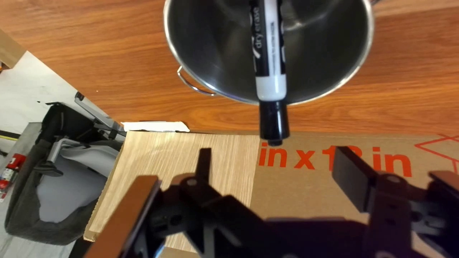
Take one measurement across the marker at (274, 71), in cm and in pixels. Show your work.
True size ≈ 1.6 cm
Opposite edges: (255, 73), (285, 71)
Apparent size = √((285 - 255)² + (73 - 71)²) = 30 px
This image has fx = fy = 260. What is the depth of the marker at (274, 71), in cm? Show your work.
Depth = focal length × true size / apparent size = 260 × 1.6 / 30 = 13.9 cm
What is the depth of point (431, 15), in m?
0.160
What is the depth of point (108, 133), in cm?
208.8
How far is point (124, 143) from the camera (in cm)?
41.7
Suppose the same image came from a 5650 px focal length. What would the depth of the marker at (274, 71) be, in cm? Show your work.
Depth = focal length × true size / apparent size = 5650 × 1.6 / 30 = 301.3 cm
